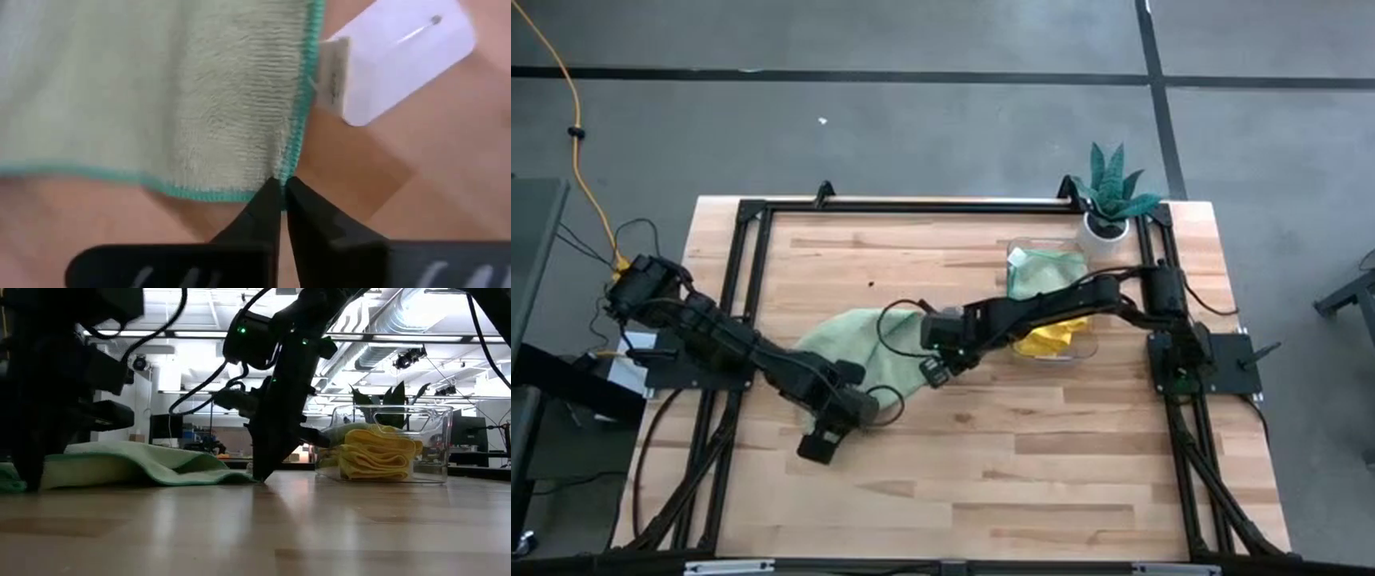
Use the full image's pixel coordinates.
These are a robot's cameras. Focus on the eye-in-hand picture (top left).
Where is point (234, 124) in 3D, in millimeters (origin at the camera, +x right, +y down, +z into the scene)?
(-10, -9, 109)

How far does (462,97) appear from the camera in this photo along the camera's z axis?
88 millimetres

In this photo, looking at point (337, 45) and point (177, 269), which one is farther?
point (337, 45)

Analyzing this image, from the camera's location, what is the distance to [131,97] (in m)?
0.120

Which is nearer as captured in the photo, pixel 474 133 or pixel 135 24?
pixel 474 133

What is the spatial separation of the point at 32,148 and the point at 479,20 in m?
0.202

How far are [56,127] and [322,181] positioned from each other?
0.132 m

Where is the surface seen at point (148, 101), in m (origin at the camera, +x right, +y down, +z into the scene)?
(-0.051, -0.020, 0.119)

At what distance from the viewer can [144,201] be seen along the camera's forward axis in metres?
0.127

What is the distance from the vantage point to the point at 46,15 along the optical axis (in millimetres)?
122

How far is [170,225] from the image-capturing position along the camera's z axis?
0.125 m

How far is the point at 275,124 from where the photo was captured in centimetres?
10.4

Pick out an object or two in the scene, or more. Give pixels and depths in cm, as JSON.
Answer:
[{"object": "white paper label", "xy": [391, 57], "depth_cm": 9.1}]

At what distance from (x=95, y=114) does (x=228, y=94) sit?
70mm

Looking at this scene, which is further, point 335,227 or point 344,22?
point 344,22

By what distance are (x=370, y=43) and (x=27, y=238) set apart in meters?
0.207

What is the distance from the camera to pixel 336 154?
101 mm

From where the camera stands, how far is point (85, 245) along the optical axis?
0.462ft
